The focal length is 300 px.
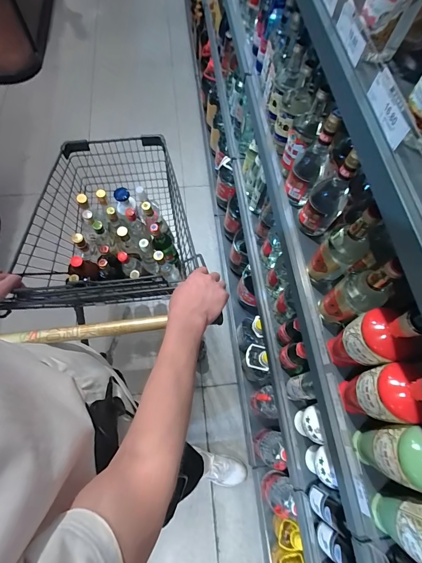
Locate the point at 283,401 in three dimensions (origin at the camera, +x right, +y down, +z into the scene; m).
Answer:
(0.215, 0.357, 0.880)

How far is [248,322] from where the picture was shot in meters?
1.169

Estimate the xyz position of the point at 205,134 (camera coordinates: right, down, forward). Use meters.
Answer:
(-0.035, -0.890, 1.788)

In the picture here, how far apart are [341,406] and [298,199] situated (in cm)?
46.8

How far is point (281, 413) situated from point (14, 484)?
0.801 metres

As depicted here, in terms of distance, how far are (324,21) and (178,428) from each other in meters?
0.665

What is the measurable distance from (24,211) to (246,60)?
1345 millimetres

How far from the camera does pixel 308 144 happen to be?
0.652 meters

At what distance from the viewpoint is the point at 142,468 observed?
28.3cm

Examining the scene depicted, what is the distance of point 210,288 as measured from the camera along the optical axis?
0.542 meters

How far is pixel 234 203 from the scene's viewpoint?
1353 millimetres

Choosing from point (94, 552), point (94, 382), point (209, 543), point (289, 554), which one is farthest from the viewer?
point (209, 543)

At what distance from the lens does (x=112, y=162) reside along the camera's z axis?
112.0 cm

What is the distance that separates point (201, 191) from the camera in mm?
1770

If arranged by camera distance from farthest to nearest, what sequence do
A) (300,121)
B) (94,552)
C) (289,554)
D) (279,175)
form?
(289,554), (279,175), (300,121), (94,552)

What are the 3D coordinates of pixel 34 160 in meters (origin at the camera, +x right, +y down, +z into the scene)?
(-1.171, -0.805, 1.961)

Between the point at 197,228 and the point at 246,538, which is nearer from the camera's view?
the point at 246,538

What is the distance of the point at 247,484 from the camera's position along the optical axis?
46.83 inches

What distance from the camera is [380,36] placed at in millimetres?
401

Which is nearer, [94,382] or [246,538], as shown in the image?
[94,382]

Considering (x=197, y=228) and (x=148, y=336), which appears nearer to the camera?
(x=148, y=336)

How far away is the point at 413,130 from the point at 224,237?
3.935 ft

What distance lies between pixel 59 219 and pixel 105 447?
806 millimetres
